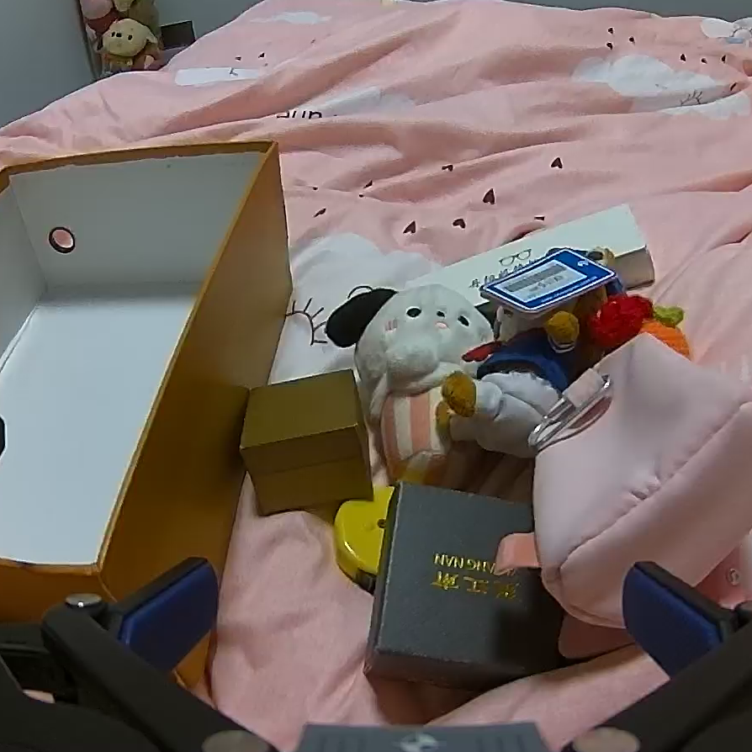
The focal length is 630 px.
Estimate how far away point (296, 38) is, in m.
0.893
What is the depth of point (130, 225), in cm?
40.4
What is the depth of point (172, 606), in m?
0.104
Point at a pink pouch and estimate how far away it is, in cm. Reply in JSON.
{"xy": [651, 471], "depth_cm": 17.9}
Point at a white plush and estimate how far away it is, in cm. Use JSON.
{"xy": [417, 352], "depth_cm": 32.5}
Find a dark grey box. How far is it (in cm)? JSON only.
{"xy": [458, 590], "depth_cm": 24.4}
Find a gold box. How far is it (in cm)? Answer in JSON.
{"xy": [308, 437], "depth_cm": 30.3}
